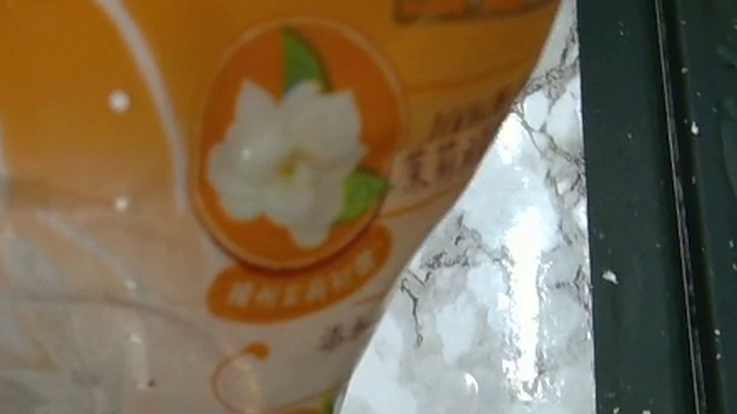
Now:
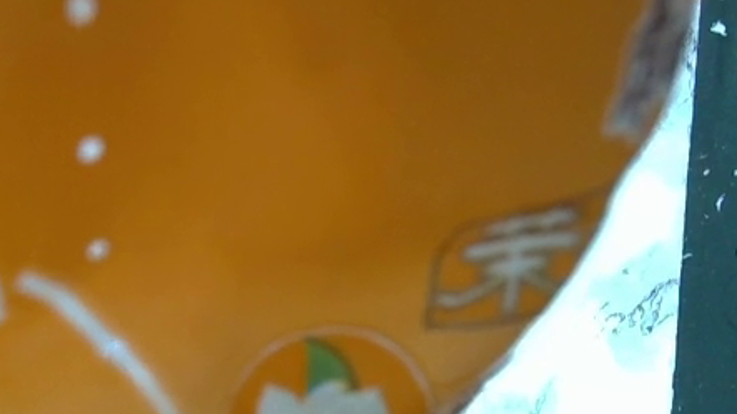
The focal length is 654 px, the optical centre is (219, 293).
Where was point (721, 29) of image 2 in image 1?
[610, 276]
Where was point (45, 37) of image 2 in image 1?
out of view
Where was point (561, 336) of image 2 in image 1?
out of view
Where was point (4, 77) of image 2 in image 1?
out of view
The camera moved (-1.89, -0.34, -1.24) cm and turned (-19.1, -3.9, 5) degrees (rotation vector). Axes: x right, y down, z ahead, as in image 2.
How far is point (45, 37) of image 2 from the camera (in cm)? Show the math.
Same point in image 1: out of view, so can't triangulate
Depth by eye ≈ 4.2 cm
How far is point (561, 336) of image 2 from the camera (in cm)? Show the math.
Same point in image 1: out of view, so can't triangulate
Depth by eye ≈ 24.1 cm
